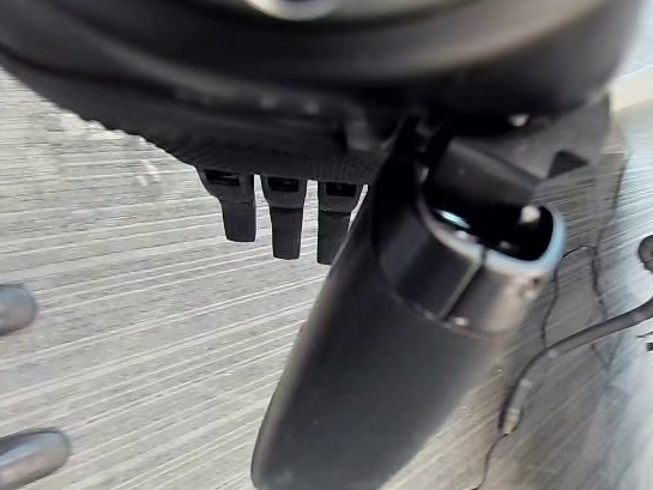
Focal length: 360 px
### Distance of the spot at pixel (149, 150) from the lens (meters)? Round it.
0.57 m.

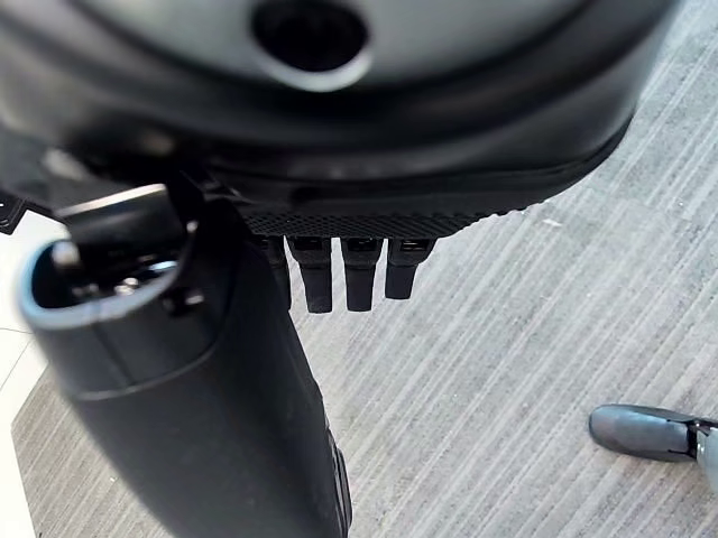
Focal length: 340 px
### Distance of the spot at pixel (563, 324) from the lens (meters)? Round it.
0.50 m.

